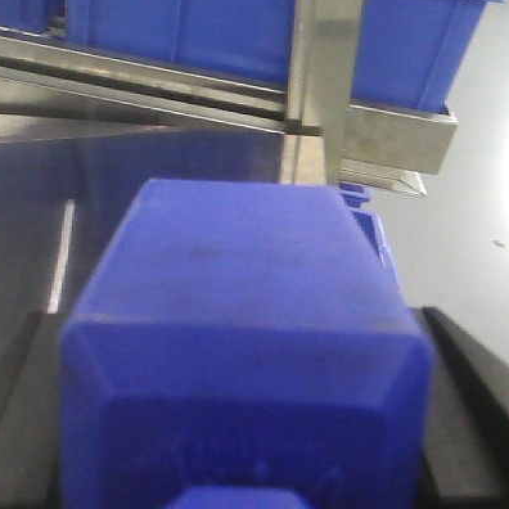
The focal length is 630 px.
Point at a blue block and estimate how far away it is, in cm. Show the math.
Pixel: (246, 347)
Opposite edges: (61, 344), (428, 344)
Size in pixels = 428 − 61 = 367 px
Actual size ≈ 4.2 cm
Depth = focal length × actual size / size in pixels = 630 × 4.2 / 367 = 7.2 cm
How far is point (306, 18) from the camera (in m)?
0.623
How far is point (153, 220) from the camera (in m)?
0.104
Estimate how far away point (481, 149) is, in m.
2.409
